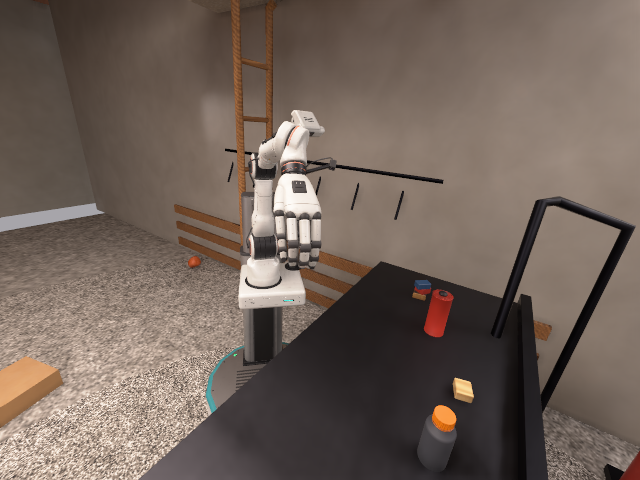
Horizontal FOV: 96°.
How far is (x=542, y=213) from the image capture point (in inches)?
36.61

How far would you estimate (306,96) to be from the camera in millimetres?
2228

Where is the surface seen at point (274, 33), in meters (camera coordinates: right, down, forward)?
(-0.354, -1.607, 2.227)

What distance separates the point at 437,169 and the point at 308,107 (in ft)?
3.62

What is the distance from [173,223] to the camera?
3817mm

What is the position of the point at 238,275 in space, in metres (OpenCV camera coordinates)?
(-0.926, 0.403, 3.251)

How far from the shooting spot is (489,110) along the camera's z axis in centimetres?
162.8

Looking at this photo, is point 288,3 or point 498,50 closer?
point 498,50

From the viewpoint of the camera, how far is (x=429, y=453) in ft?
2.02

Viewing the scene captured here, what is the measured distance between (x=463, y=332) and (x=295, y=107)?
6.619 feet

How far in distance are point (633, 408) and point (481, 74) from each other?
2.10 metres

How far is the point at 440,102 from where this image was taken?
1.75 metres

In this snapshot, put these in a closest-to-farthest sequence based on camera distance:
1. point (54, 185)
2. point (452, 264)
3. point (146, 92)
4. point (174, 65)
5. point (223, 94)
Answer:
1. point (452, 264)
2. point (223, 94)
3. point (174, 65)
4. point (146, 92)
5. point (54, 185)

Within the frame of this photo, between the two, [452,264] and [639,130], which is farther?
[452,264]

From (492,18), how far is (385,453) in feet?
6.62

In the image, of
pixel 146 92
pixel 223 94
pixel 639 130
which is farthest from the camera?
pixel 146 92

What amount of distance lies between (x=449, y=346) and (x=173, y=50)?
3.54m

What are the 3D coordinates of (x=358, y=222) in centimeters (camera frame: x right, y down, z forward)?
(30.8, -14.0, 229.0)

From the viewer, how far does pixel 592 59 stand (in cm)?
135.9

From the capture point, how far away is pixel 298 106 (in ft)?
7.52

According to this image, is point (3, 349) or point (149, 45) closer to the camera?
point (3, 349)

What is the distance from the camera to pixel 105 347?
7.012 ft

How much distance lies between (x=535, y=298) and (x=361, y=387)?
1.54 meters
